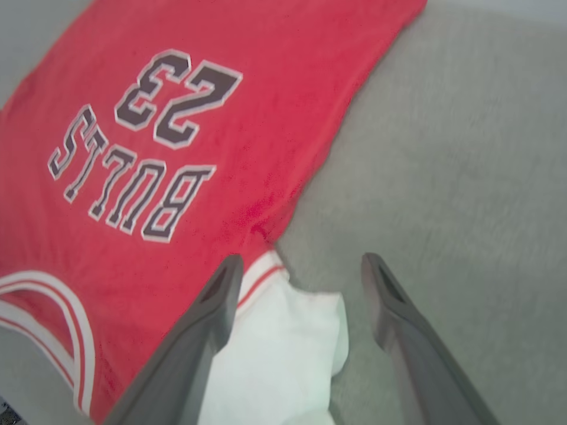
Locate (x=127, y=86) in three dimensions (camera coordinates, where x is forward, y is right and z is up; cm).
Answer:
(27.6, -14.7, 11.9)

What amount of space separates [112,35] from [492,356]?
1.424 ft

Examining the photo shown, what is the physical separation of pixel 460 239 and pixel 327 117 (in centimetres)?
13.1

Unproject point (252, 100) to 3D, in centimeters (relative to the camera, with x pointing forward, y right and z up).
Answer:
(24.0, -2.5, 9.3)

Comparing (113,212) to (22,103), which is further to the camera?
(22,103)

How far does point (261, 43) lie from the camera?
25.1cm

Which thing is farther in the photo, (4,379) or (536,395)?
(4,379)

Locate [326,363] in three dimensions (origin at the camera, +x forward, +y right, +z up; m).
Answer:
(0.173, 0.026, -0.090)

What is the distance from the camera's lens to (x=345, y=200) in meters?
0.21

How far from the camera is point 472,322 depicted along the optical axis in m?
0.17

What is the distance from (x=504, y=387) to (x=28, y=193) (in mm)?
403

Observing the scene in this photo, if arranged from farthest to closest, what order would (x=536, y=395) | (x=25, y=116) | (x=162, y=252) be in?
(x=25, y=116) > (x=162, y=252) > (x=536, y=395)

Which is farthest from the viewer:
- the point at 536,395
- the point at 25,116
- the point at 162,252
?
the point at 25,116

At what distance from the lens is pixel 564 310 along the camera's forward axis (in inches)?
6.53

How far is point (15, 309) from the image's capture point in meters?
0.25

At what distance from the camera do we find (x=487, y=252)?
0.18 m

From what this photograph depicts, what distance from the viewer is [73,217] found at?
251mm

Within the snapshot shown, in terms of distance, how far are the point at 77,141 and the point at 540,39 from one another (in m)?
0.42

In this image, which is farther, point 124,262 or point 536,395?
point 124,262

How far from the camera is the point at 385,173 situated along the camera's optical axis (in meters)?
0.21

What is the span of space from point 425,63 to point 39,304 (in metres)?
0.38

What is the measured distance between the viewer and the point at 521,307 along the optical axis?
0.17 metres

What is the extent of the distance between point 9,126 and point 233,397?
35.4 cm
